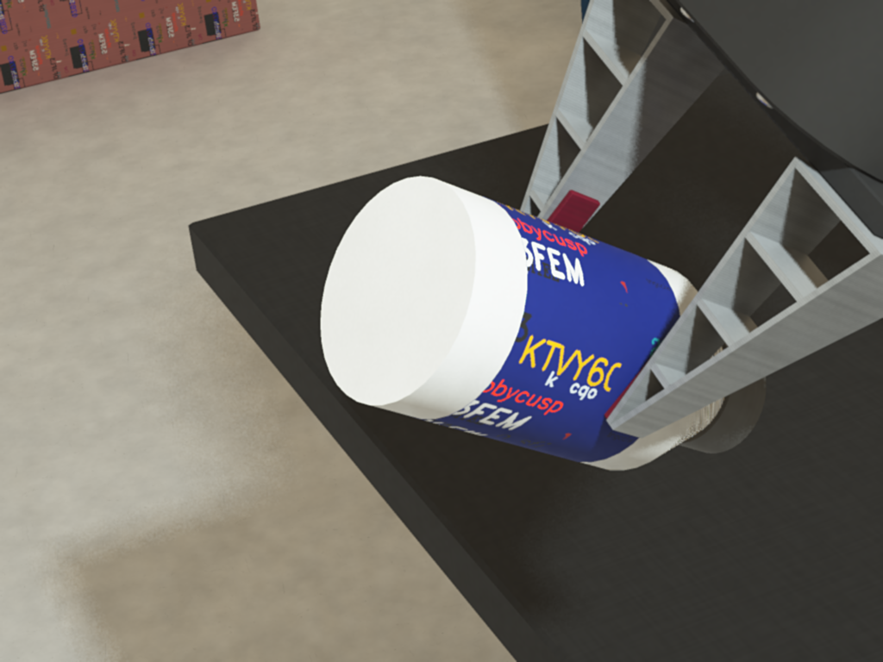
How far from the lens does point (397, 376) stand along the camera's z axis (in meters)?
0.407

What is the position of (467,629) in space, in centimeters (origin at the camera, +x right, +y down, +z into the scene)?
(2.8, 31.7, 202.2)

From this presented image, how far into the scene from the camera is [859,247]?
0.876m

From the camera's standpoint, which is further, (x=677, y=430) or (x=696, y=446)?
(x=696, y=446)

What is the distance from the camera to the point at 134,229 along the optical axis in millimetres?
2986

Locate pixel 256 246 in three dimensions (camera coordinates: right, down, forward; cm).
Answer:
(-9.1, -4.1, 94.1)

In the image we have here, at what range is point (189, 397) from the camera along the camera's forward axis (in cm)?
251.0

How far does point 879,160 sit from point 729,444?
10.8 cm

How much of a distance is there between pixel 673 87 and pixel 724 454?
314mm

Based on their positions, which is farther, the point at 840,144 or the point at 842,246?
the point at 842,246

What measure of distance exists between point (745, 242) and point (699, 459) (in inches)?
13.43

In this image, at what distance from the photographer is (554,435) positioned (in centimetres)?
43.1

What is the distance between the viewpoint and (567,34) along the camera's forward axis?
355.0 centimetres

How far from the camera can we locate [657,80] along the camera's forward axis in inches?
17.46

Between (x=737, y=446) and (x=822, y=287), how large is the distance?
364 millimetres

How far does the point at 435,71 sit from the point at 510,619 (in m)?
2.833

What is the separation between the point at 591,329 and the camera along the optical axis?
1.372 feet

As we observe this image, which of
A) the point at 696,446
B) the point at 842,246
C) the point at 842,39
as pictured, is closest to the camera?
the point at 842,39

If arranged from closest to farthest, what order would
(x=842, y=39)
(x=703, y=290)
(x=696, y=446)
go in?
(x=842, y=39)
(x=703, y=290)
(x=696, y=446)

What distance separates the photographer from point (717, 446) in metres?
0.476

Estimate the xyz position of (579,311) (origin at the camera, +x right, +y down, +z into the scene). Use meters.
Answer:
(0.030, -0.004, 0.416)

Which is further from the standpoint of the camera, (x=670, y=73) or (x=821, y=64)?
(x=670, y=73)

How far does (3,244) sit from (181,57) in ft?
2.592
